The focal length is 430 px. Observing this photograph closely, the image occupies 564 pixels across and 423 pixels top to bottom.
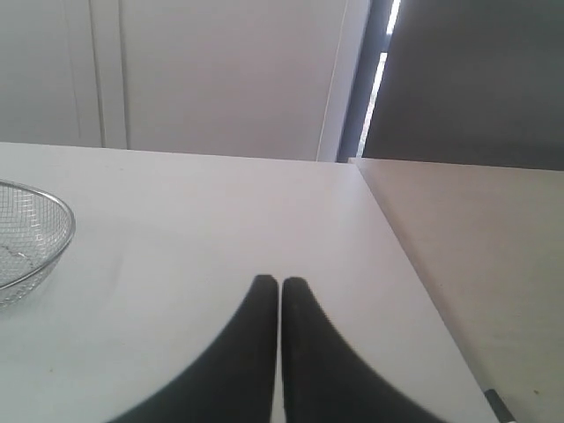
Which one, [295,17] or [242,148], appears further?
[242,148]

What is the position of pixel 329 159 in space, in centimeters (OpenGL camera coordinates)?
(12.0, 7.9, -108.1)

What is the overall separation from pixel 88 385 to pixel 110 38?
0.75 meters

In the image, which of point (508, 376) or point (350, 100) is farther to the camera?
point (350, 100)

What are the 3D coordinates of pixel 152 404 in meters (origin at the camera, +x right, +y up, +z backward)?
(-0.018, -0.030, -0.062)

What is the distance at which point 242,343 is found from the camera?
0.08m

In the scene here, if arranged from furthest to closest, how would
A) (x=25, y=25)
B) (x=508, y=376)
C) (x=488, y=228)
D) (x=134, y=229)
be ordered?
(x=25, y=25) → (x=488, y=228) → (x=134, y=229) → (x=508, y=376)

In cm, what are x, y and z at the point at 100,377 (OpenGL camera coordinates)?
(-16.5, -16.9, -39.9)

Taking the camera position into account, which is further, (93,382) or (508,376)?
(508,376)

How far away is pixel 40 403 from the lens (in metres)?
0.37

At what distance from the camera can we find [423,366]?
1.464 feet

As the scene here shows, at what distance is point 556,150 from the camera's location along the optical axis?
1039mm

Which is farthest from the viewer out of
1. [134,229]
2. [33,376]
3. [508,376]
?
[134,229]

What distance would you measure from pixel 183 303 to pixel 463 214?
1.607ft

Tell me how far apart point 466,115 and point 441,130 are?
6.1 centimetres

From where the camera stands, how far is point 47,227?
528mm

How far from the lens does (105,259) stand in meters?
0.54

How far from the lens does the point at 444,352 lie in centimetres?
46.5

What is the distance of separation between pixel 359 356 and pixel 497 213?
0.76m

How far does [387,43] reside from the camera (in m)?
0.93

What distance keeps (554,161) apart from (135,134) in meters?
1.00

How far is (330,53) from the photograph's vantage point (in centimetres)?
96.3

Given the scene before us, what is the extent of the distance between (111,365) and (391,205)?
1.615ft
